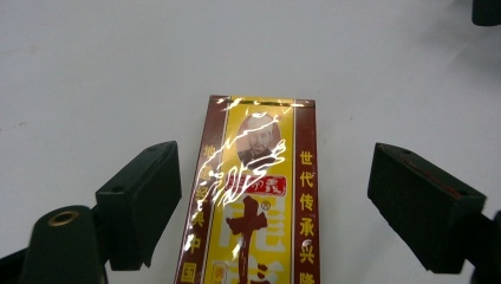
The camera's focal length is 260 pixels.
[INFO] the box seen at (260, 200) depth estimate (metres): 0.116
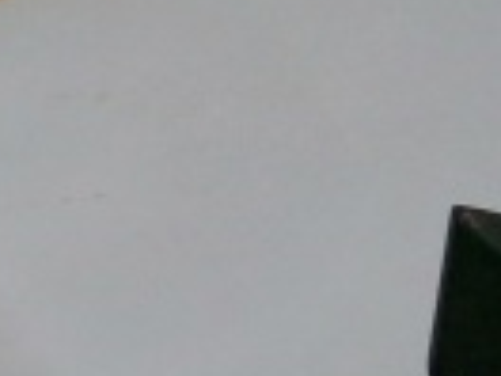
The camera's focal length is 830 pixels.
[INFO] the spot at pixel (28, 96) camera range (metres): 0.384
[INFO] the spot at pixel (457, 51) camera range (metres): 0.407
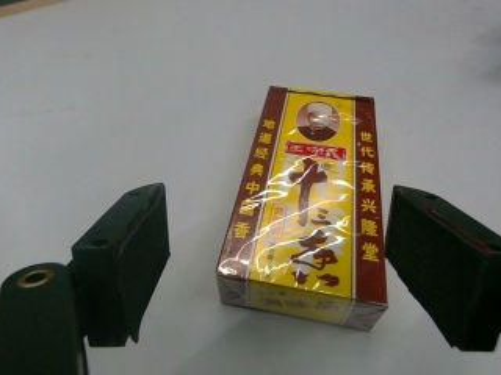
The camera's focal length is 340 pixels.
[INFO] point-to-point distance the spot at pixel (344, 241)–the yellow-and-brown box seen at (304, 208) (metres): 0.020
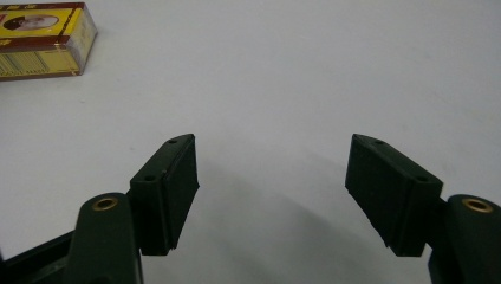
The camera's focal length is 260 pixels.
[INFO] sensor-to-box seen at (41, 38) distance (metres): 0.157
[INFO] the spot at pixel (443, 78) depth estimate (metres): 0.181
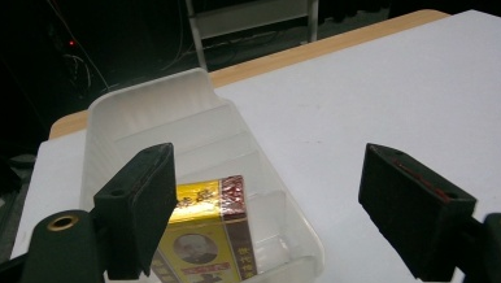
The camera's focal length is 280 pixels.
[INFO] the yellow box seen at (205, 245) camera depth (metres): 0.143
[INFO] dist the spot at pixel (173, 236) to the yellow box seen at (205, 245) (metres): 0.018
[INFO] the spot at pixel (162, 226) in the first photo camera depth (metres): 0.082
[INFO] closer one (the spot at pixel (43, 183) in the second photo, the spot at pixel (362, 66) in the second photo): spot at pixel (43, 183) in the second photo
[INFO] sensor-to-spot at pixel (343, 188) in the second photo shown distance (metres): 0.337
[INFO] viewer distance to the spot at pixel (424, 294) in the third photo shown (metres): 0.084
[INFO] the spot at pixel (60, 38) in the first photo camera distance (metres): 0.202
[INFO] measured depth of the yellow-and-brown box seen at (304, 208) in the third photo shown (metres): 0.136
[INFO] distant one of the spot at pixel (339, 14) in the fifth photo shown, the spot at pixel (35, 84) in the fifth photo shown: spot at pixel (339, 14) in the fifth photo shown
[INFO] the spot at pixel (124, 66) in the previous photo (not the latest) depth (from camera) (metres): 0.180
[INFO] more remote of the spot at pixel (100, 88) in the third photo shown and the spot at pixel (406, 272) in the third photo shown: spot at pixel (100, 88) in the third photo shown
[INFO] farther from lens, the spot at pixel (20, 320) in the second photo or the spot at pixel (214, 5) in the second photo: spot at pixel (214, 5) in the second photo
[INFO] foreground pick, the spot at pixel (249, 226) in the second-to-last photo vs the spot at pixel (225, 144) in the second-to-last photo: spot at pixel (249, 226) in the second-to-last photo
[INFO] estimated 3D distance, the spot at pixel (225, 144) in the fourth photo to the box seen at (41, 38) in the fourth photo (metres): 0.133
